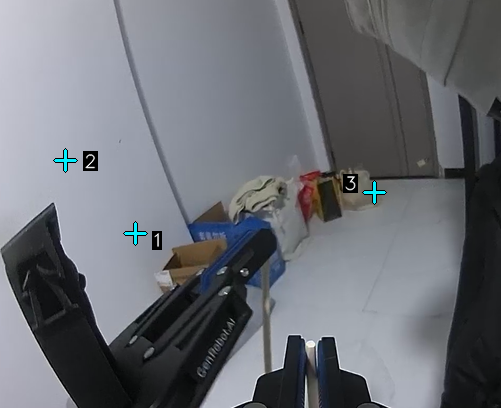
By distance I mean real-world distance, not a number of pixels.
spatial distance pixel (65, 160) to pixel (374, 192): 1.66 m.
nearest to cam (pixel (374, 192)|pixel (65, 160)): Pixel (65, 160).
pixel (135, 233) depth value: 1.20 m.
